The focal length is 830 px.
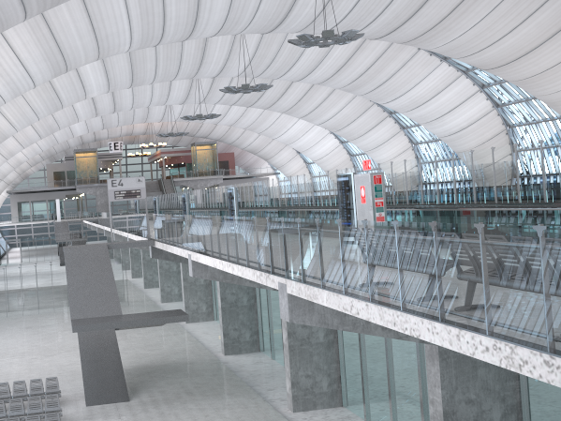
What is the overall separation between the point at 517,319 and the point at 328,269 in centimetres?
501

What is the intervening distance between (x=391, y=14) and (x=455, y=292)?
1756 inches

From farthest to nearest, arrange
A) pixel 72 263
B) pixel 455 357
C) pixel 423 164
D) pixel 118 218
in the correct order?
1. pixel 118 218
2. pixel 72 263
3. pixel 423 164
4. pixel 455 357

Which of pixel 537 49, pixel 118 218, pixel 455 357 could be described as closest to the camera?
pixel 455 357

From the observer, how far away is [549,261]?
22.9ft

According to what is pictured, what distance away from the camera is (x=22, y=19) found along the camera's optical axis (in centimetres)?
3126

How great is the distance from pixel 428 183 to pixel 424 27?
3190cm

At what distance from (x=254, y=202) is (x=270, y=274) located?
26.6 m

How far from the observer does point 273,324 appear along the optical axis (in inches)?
1292

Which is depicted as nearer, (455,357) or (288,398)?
(455,357)

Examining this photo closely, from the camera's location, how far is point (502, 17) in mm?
51226

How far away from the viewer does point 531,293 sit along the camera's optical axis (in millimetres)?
7249

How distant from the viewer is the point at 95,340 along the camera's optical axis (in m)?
30.8

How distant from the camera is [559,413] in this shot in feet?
48.4

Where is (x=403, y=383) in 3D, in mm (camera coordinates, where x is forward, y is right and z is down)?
(21072, 3025, 4304)

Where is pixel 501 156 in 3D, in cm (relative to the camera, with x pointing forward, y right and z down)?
(1944, 501, -124)

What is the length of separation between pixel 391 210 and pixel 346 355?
534cm

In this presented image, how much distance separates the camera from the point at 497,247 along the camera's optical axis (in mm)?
7715

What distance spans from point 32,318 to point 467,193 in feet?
116

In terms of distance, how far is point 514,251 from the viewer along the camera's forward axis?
745 centimetres

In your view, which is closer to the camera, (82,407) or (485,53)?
(82,407)

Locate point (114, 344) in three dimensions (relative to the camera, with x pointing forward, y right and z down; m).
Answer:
(30.63, -6.18, 5.00)
